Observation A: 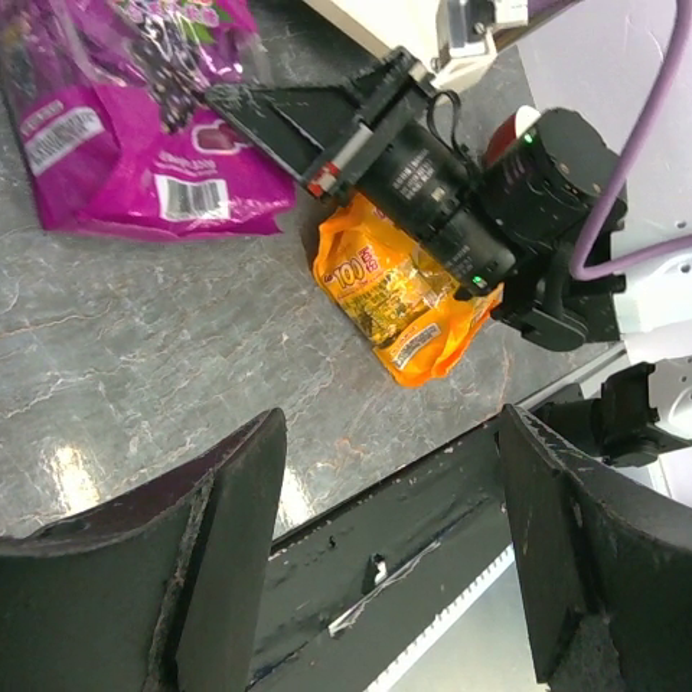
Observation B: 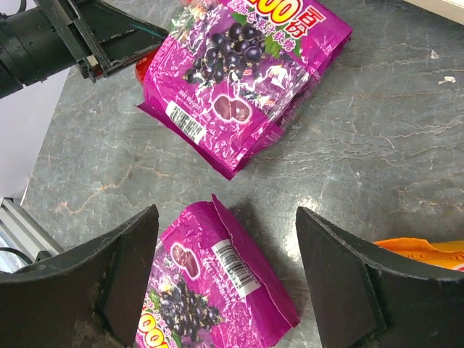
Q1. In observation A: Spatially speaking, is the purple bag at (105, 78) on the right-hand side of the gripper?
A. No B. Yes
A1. A

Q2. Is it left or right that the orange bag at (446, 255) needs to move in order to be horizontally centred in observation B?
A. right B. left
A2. B

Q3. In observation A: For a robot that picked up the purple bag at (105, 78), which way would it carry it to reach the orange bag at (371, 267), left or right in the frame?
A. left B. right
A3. B

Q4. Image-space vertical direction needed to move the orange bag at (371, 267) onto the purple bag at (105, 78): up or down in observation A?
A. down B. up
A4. B

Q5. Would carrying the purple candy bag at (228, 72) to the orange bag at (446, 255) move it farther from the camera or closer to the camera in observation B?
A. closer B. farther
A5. A

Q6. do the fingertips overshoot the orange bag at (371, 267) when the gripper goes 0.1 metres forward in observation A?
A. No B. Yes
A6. A

